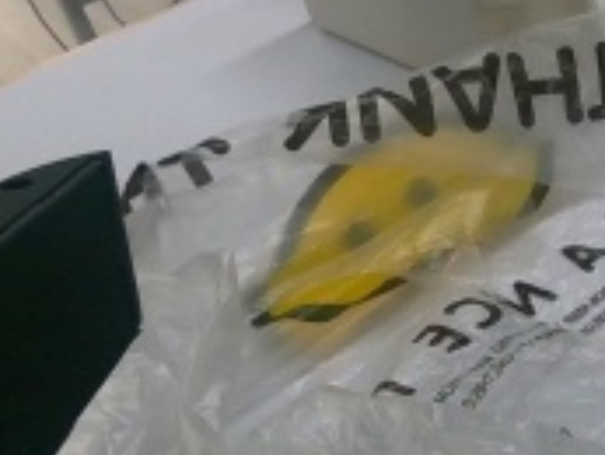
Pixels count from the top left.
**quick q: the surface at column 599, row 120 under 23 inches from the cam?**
Yes

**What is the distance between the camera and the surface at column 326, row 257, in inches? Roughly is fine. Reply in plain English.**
Along the camera's viewing axis, the surface at column 326, row 257 is 10 inches out.

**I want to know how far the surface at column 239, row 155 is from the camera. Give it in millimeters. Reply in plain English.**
The distance between the lens and the surface at column 239, row 155 is 243 millimeters.

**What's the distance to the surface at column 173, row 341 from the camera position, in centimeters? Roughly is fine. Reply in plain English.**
From the viewpoint of this photo, the surface at column 173, row 341 is 19 centimeters away.

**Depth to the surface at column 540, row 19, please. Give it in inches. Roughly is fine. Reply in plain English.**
From where the picture was taken, the surface at column 540, row 19 is about 11 inches away.

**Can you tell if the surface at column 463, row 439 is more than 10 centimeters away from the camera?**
Yes

